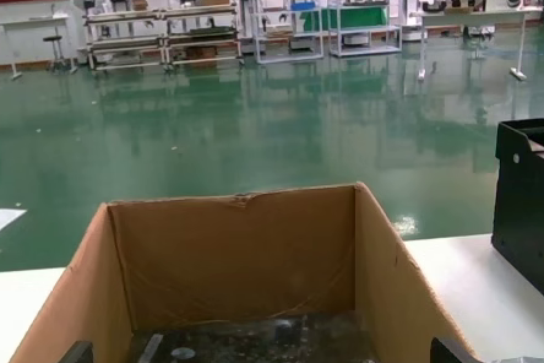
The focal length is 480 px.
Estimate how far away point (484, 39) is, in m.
6.576
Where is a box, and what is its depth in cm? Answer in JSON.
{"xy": [157, 264], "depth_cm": 46.4}
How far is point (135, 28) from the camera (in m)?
6.469
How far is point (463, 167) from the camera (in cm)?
297.9
